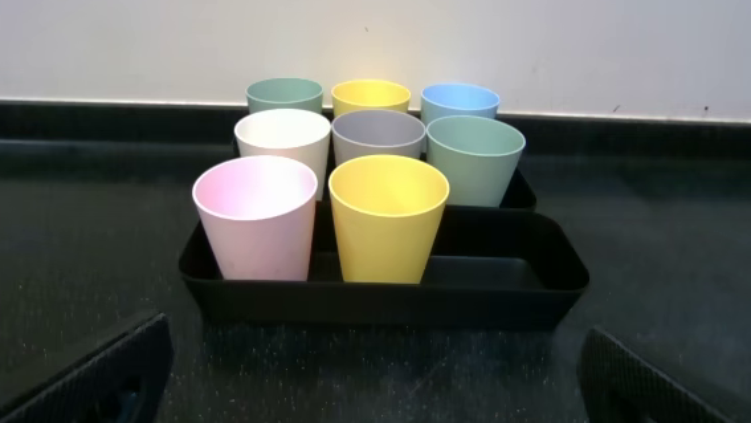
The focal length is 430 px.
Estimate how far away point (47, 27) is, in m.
0.44
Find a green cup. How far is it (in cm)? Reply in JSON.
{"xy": [484, 138], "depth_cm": 37.2}
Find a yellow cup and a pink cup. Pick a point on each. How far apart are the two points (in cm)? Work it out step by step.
Yellow cup: at (390, 190), depth ≈ 29.8 cm
Pink cup: at (253, 191), depth ≈ 29.0 cm
Gap in the image plane ≈ 9.3 cm
Depth gap = 29.8 - 29.0 = 0.8 cm
Total distance = √(gap in the image plane² + depth gap²) = √(9.3² + 0.8²) = 9.3 cm
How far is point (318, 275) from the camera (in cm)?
32.7
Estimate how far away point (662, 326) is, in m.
0.29
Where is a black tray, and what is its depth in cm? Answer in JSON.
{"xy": [507, 275], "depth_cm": 33.2}
